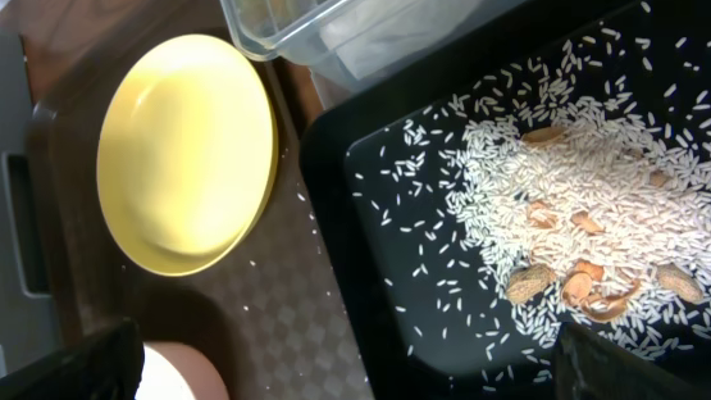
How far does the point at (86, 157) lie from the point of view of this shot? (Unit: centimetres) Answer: about 39.0 cm
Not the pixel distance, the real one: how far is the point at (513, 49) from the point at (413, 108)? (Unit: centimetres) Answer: about 6.2 cm
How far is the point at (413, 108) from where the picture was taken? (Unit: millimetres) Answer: about 252 mm
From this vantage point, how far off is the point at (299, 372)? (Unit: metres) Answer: about 0.278 m
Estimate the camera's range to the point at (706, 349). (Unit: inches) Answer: about 7.5 in
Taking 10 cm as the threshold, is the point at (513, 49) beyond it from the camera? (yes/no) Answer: yes
